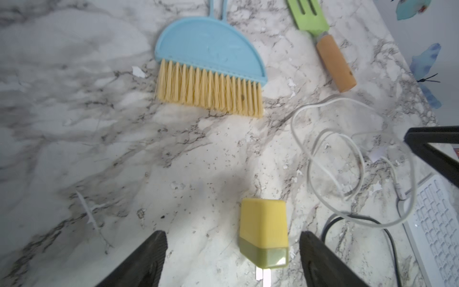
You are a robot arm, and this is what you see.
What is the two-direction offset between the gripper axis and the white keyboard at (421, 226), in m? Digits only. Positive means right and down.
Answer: [0.297, 0.130]
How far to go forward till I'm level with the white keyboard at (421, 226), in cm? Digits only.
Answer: 10.8
